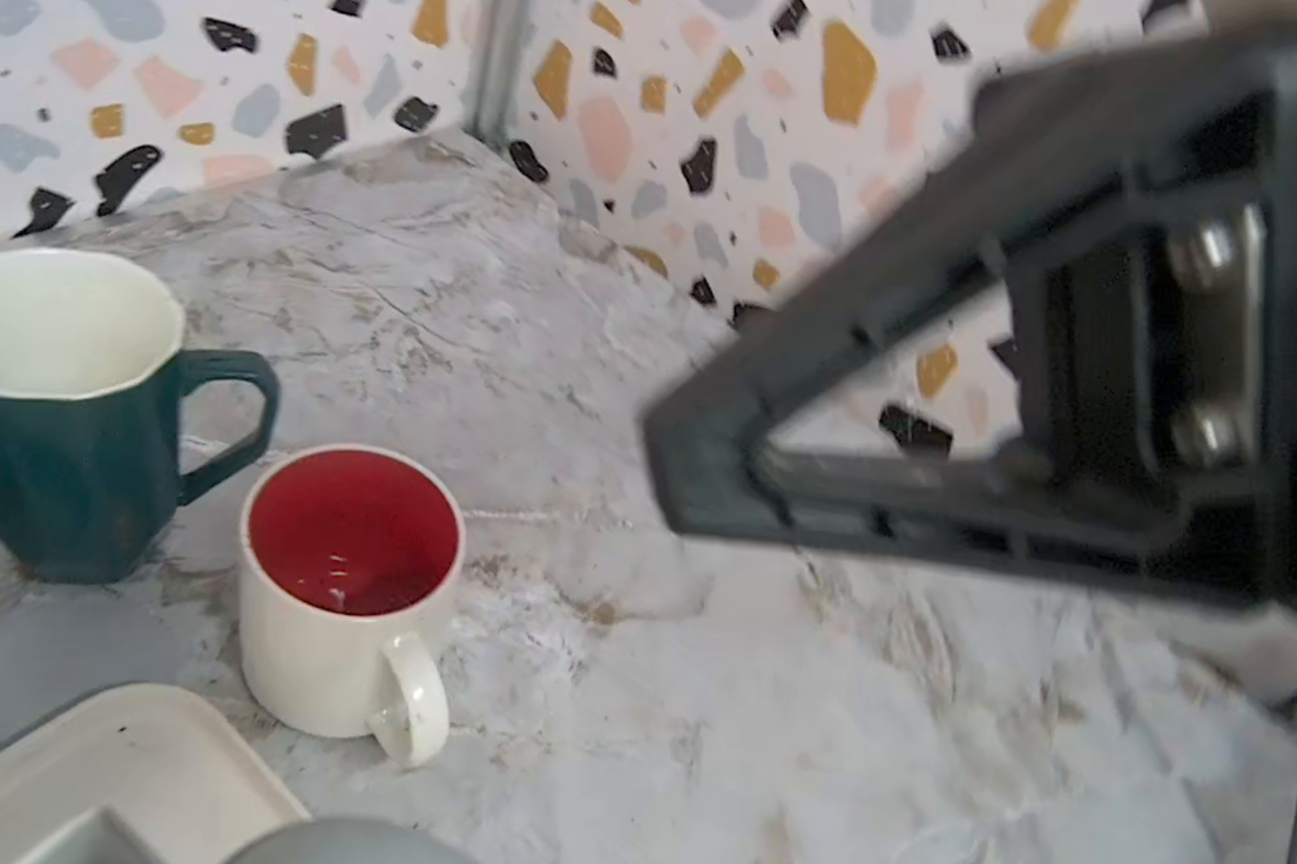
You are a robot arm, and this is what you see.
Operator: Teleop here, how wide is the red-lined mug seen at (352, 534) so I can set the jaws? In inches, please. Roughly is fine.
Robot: Around 3 in.
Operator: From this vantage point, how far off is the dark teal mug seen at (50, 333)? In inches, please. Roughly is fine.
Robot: Around 14 in.
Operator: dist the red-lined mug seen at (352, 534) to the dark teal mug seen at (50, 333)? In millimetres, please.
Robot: Around 139 mm.
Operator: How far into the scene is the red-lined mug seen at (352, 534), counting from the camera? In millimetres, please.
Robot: Around 398 mm.
